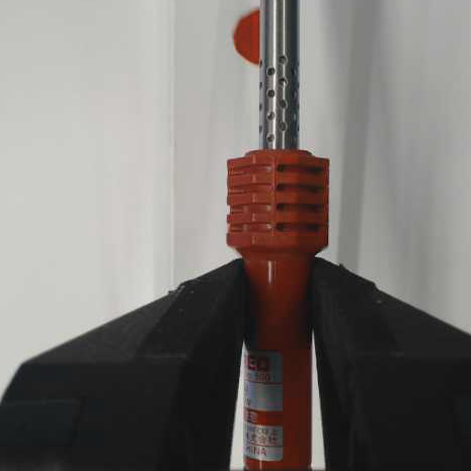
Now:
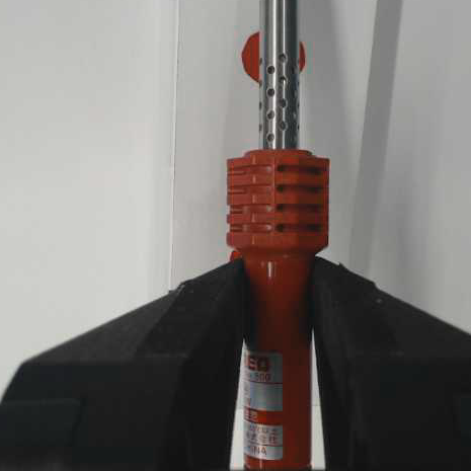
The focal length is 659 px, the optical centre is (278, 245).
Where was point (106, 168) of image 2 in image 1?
[111, 146]
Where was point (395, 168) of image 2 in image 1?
[380, 141]
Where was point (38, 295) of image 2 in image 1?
[50, 266]
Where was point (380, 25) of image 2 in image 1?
[361, 7]
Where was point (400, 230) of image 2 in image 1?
[387, 200]
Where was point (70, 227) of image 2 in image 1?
[78, 202]
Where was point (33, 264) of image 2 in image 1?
[45, 238]
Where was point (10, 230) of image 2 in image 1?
[23, 205]
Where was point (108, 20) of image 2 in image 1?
[110, 8]
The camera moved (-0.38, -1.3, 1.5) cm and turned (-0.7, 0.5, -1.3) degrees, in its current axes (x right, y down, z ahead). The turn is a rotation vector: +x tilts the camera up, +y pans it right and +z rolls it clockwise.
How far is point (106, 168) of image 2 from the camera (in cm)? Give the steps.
Match in image 1: (111, 146)
Lens distortion: small
Corrected for the turn = (111, 146) rotated by (0.7, -0.5, 1.3) degrees = (107, 134)
Parallax in y = 134 − 168 = -34 px
Pixels from centre = 134 − 245 = -111 px
Depth = (focal length × move down − pixels from centre × move ahead) / parallax = (659 × (-1.3) − (-111) × 1.5) / (-34) = (-856.7 − (-166.5)) / (-34) = -690.2 / (-34) = 20.3 cm
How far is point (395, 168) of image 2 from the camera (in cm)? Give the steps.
Match in image 1: (380, 141)
Lens distortion: small
Corrected for the turn = (380, 141) rotated by (0.7, -0.5, 1.3) degrees = (377, 135)
Parallax in y = 135 − 168 = -33 px
Pixels from centre = 135 − 245 = -110 px
Depth = (focal length × move down − pixels from centre × move ahead) / parallax = (659 × (-1.3) − (-110) × 1.5) / (-33) = (-856.7 − (-165)) / (-33) = -691.7 / (-33) = 21.0 cm
